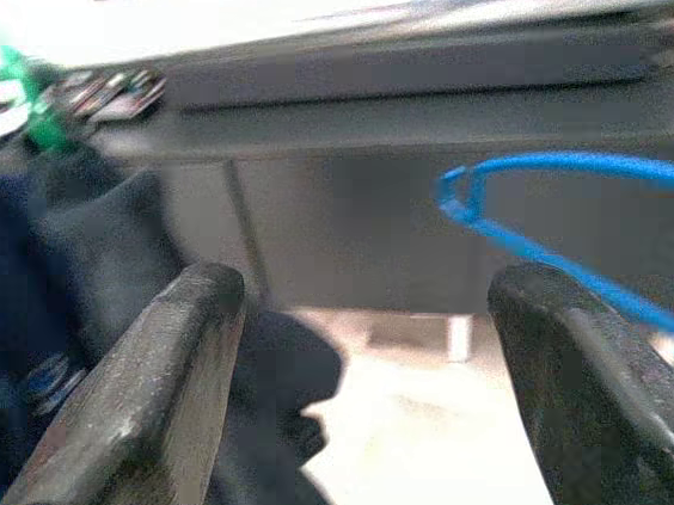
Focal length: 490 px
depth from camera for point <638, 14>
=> Close to 29.0 in.
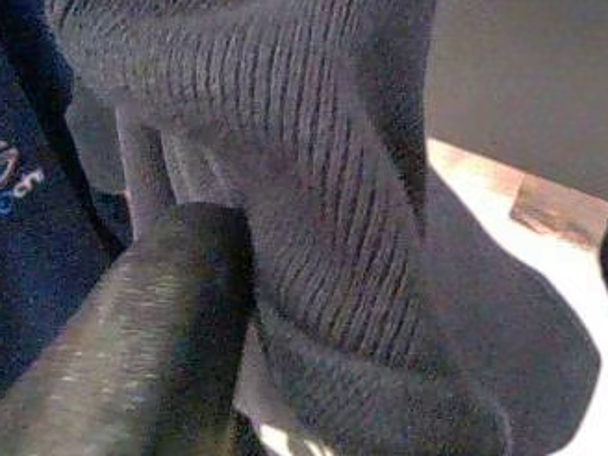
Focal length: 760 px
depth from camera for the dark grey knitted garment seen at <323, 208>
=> Close to 3.1 in.
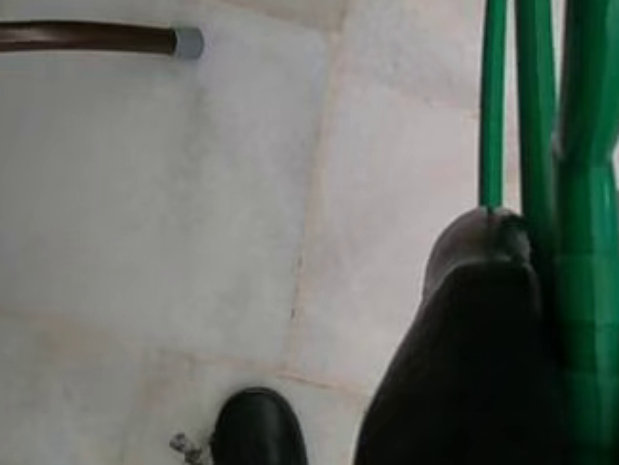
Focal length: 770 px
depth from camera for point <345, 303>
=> Close to 25.4 in.
